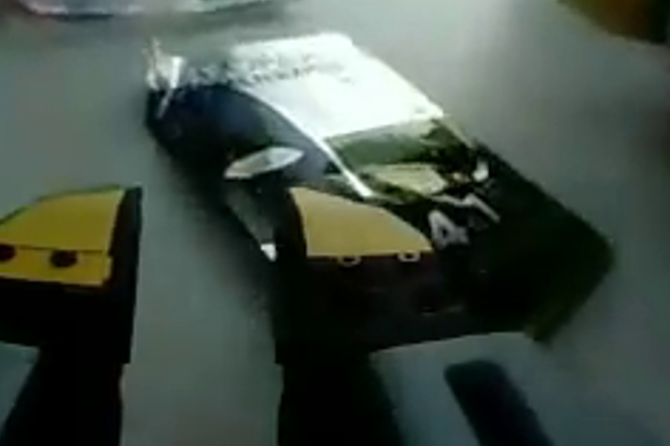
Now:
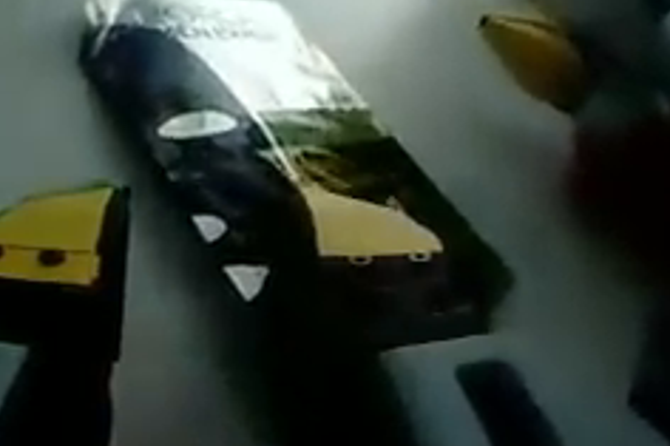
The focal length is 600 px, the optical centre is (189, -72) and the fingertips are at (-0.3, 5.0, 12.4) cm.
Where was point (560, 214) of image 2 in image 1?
[668, 160]
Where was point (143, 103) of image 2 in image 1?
[210, 153]
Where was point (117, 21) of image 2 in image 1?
[180, 83]
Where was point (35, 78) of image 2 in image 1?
[104, 148]
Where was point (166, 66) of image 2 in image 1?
[230, 115]
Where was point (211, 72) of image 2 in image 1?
[274, 111]
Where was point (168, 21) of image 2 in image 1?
[229, 73]
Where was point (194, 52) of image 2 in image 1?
[256, 97]
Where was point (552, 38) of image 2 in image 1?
out of view
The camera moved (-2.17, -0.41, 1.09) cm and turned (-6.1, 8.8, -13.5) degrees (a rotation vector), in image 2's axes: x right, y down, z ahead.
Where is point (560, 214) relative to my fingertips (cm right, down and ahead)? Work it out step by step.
In image 1: (668, 160)
Lens distortion: too large to triangulate
Depth ≈ 23.4 cm
Right of the camera ≈ 18.8 cm
Down from the camera ≈ 14.5 cm
From the fingertips = (right, down, depth) - fingertips = (18.8, 14.5, 23.4) - (-0.3, 5.0, 12.4) = (19.1, 9.5, 11.0) cm
Would the fingertips close on that exact spot? no
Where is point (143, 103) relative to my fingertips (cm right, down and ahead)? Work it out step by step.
In image 1: (210, 153)
Lens distortion: small
With the camera's turn undone = (210, 153) rotated by (6.1, -8.8, 13.5) degrees = (74, 73)
Parallax in x = 74 - 143 = -69 px
Pixels from centre = 74 - 189 = -115 px
Depth = (focal length × move right - pixels from centre × move ahead) / parallax = (600 × (-2.17) - (-115) × 1.09) / (-69) = (-1302 - (-125.35)) / (-69) = -1176.65 / (-69) = 17.1 cm
Right of the camera ≈ -1.4 cm
Down from the camera ≈ 5.2 cm
From the fingertips = (right, down, depth) - fingertips = (-1.4, 5.2, 17.1) - (-0.3, 5.0, 12.4) = (-1.1, 0.2, 4.7) cm
Would the fingertips close on that exact spot? no
